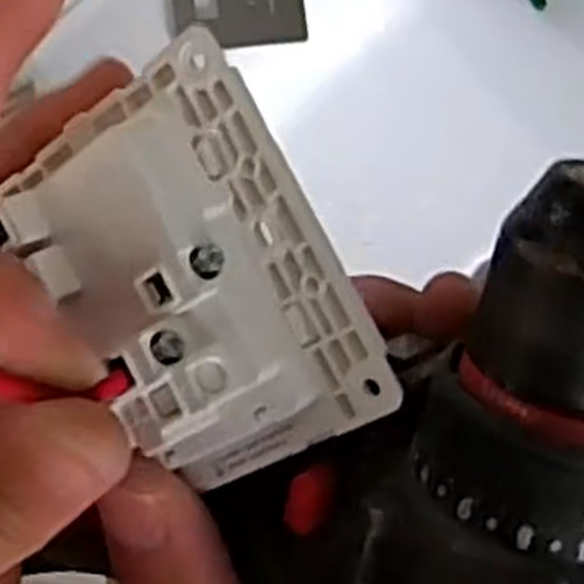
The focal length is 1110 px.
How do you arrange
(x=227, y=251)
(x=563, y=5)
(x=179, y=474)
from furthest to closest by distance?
(x=563, y=5) → (x=179, y=474) → (x=227, y=251)

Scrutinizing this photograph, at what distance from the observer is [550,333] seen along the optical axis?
194 mm

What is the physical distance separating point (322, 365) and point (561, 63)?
1.877 feet

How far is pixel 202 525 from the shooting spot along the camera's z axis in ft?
0.790

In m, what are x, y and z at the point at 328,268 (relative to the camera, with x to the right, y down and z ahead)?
(0.007, -0.005, 0.211)

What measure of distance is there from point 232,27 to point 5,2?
509 millimetres

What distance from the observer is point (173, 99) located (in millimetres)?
217

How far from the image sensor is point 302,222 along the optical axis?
0.211 meters

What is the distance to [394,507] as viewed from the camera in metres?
0.206

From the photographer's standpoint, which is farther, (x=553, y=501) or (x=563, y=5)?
(x=563, y=5)

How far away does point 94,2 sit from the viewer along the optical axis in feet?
2.302

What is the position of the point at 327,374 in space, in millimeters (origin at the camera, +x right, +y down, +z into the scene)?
(7, 16, 215)

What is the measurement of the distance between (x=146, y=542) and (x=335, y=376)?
5.7cm

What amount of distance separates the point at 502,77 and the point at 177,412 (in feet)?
1.909

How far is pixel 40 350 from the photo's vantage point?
19.3cm

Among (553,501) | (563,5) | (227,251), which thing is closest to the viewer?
(553,501)

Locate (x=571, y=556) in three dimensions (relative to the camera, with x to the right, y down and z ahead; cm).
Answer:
(4.8, 4.6, 19.5)

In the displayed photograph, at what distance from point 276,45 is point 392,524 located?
0.557 metres

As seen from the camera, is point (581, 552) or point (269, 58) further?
point (269, 58)

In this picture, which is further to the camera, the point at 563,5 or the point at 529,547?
the point at 563,5

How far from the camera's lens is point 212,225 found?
213mm

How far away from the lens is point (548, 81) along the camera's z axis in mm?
738

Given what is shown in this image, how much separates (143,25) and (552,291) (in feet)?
1.822
